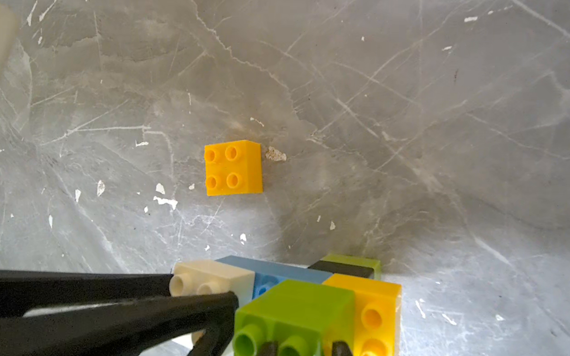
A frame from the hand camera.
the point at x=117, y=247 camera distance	24.1 centimeters
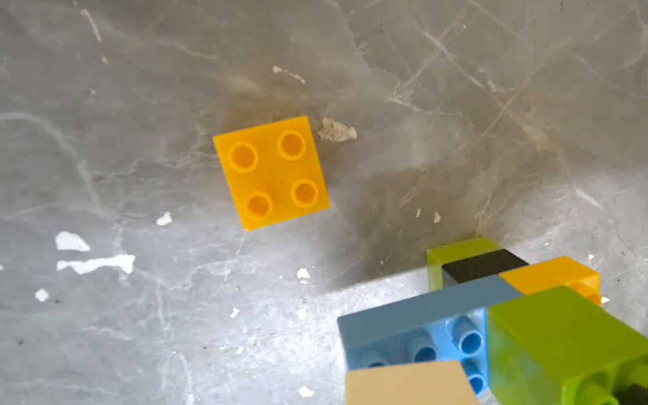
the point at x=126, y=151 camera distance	15.1 centimeters
